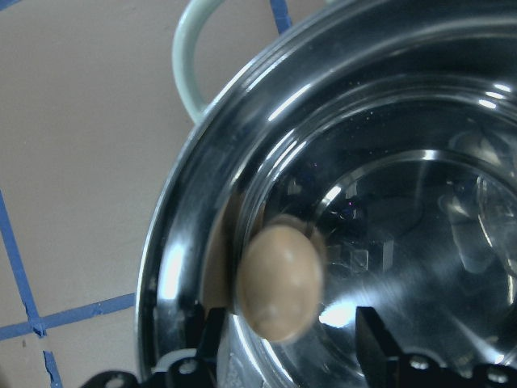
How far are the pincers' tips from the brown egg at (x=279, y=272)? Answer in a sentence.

From the fingertips, the distance to the brown egg at (x=279, y=272) comes to 28 millimeters.

